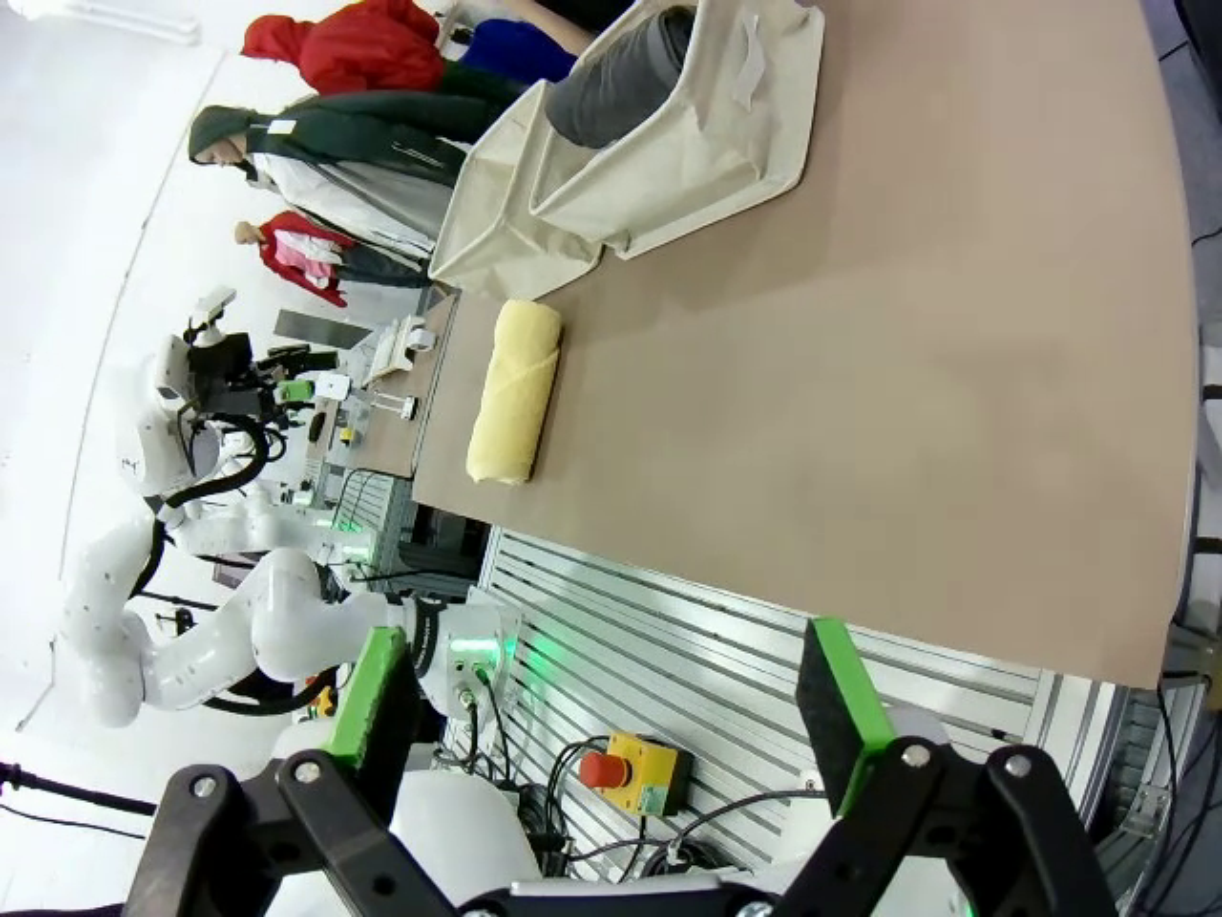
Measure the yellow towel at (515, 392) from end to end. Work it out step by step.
True size ≈ 21.5 cm
Endpoints: (496, 480), (535, 301)
Size in pixels = √((535 − 496)² + (480 − 301)²) = 183 px
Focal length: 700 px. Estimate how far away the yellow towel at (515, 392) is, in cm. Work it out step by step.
Distance from the camera = focal length × true size ÷ size in pixels = 700 × 21.5 ÷ 183 = 82.2 cm
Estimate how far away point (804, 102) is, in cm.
51.0
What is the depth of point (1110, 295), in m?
0.284
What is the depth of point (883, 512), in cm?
38.8
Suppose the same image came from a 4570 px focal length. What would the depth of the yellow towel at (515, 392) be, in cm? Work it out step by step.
Distance from the camera = focal length × true size ÷ size in pixels = 4570 × 21.5 ÷ 183 = 536.9 cm
